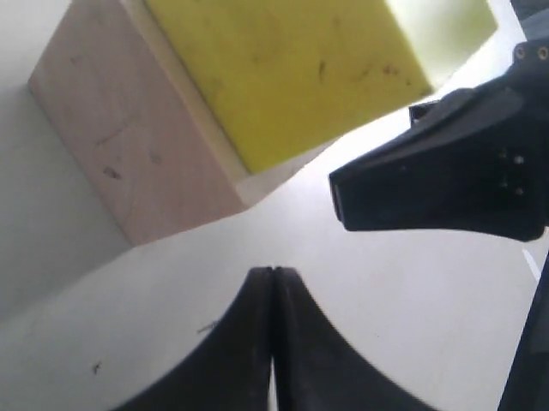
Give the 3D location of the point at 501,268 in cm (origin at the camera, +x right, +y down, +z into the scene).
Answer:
(22.7, 8.2, 42.4)

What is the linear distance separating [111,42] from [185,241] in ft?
0.32

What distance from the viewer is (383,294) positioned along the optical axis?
0.29 meters

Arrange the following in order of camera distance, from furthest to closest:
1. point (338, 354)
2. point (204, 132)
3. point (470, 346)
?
point (470, 346), point (204, 132), point (338, 354)

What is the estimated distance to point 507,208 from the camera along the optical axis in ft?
0.46

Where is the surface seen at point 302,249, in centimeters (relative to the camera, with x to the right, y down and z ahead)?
(1.7, 3.7, 24.6)

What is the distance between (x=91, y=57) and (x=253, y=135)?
0.219 feet

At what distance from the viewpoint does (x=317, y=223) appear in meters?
0.26

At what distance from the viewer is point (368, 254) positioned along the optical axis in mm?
286

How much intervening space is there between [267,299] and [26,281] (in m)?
0.10

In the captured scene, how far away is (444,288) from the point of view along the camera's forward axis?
34.2 cm

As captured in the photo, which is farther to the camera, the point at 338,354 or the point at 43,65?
the point at 43,65

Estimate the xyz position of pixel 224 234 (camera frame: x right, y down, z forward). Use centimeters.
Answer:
(-2.4, 2.4, 21.2)

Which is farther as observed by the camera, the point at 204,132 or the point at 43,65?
the point at 43,65

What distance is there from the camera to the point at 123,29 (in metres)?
0.12

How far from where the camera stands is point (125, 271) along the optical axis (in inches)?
6.88

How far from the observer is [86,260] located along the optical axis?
0.17 m

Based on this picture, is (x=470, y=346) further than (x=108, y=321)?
Yes

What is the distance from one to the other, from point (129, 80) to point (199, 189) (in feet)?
0.13

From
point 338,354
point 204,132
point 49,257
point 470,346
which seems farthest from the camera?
point 470,346

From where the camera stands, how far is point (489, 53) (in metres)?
0.56

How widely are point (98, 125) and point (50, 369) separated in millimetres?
87

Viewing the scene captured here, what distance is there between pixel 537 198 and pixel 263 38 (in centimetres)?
10.3
